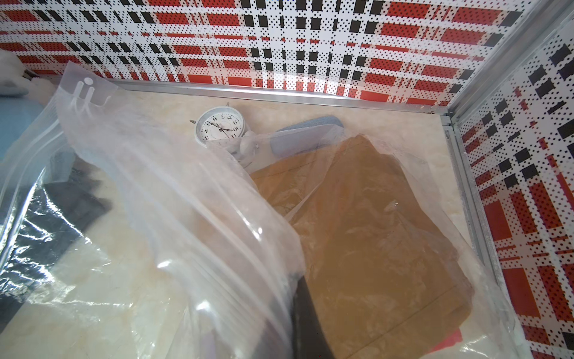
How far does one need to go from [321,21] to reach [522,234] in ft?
1.679

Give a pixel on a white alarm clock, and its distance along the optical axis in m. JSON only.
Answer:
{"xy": [220, 126], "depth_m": 0.428}

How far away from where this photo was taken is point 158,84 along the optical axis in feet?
1.872

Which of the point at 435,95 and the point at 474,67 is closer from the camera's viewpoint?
the point at 474,67

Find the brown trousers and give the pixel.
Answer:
(372, 232)

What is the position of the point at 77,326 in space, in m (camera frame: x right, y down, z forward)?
(-0.328, 0.218, 0.313)

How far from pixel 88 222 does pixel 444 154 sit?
0.746 metres

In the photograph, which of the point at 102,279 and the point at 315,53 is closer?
the point at 102,279

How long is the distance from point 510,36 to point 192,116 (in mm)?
664

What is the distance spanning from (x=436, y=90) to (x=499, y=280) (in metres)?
0.388

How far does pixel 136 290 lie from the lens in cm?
33.4

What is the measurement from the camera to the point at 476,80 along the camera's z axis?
1.415 feet

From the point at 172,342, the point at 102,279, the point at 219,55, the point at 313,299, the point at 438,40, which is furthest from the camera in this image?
the point at 219,55

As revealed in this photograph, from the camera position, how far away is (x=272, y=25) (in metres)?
0.419

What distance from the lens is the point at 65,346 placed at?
302 millimetres

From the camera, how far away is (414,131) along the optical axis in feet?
1.561

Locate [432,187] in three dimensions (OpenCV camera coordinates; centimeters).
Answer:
(29.9, 1.9, 41.2)

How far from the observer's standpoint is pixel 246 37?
1.458 ft

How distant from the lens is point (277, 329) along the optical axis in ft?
0.215
